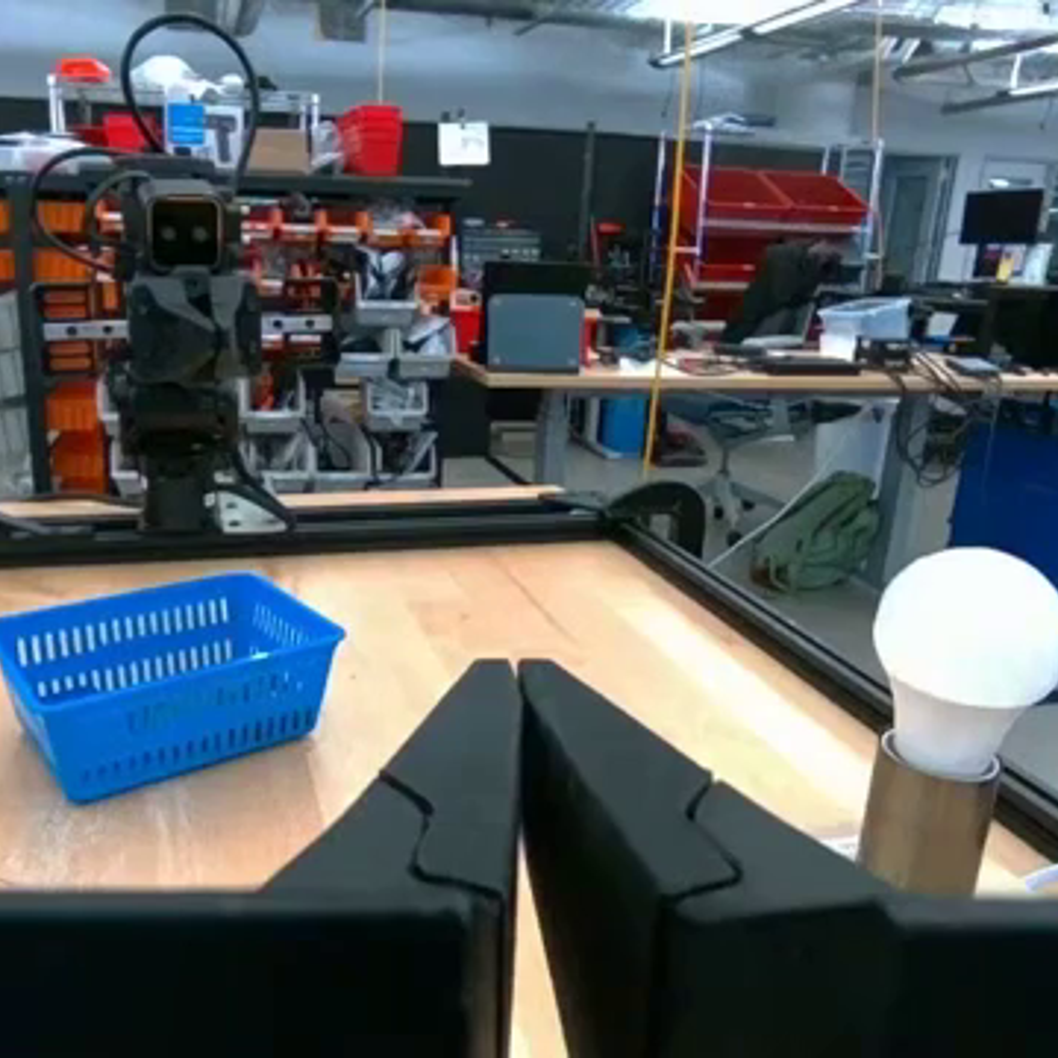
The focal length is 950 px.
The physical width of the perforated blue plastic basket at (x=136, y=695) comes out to 145 millimetres.
